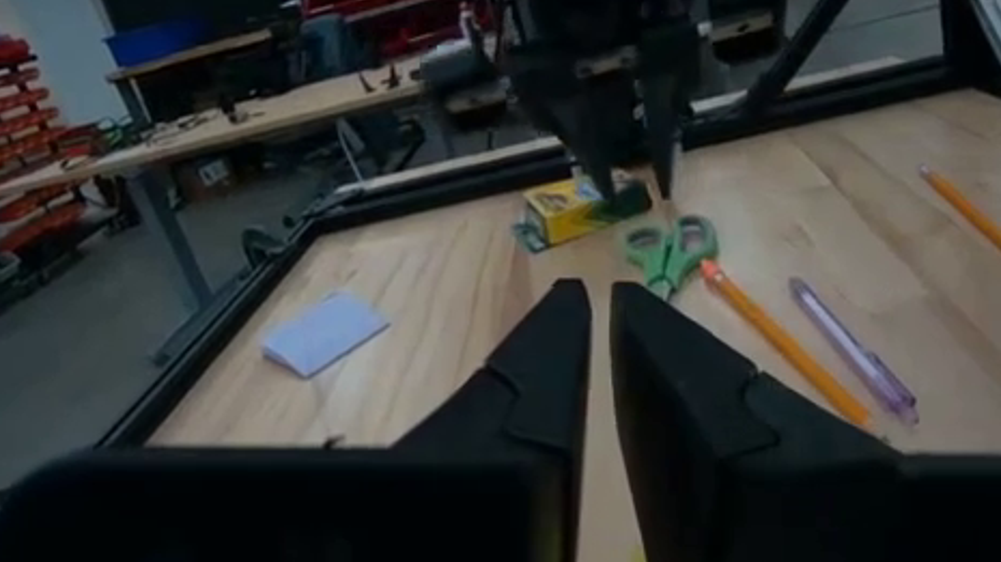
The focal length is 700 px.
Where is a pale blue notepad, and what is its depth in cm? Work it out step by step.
Position in the image: (336, 324)
Endpoints: (279, 361), (366, 305)
Size in the image = √((366 - 279)² + (361 - 305)²) = 103 px
Real size ≈ 8.4 cm
Distance from the camera = focal length · real size / size in the image = 700 · 8.4 / 103 = 57.1 cm
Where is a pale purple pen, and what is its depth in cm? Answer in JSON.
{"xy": [896, 399], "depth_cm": 33.5}
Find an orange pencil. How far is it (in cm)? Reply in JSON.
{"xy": [825, 382], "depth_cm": 35.9}
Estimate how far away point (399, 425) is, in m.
0.429
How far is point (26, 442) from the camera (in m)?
2.458
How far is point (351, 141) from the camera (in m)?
3.356
